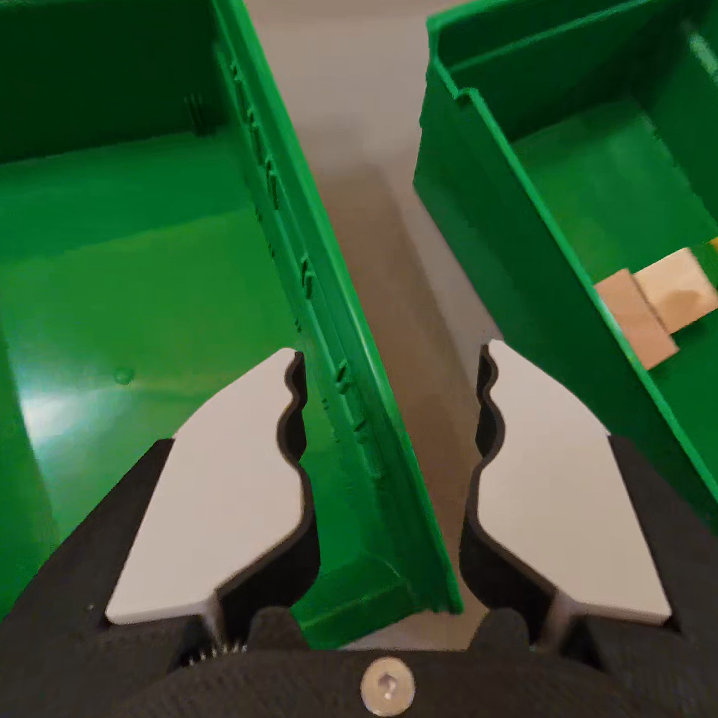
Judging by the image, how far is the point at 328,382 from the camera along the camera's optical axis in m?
0.216

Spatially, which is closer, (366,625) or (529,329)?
(366,625)

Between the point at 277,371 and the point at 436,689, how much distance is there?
8.1 cm

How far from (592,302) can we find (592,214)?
159 mm

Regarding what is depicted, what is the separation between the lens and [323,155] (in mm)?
287

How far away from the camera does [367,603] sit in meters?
0.182

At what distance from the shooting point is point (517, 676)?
0.154ft

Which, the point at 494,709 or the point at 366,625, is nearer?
the point at 494,709

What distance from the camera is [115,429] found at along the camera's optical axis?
0.233 metres

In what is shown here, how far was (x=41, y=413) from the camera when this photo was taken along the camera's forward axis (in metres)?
0.232

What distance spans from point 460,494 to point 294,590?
18.7cm

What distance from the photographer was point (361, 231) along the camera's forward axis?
0.277 metres

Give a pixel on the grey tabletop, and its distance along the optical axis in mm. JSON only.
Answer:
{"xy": [370, 25], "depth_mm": 313}

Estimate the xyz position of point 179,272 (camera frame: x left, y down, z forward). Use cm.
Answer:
(9.6, -4.6, 25.6)

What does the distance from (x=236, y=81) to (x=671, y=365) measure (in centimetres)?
28.7

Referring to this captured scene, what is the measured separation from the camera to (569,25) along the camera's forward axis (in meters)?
0.221

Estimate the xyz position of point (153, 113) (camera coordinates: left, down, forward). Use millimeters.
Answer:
(108, -131, 260)
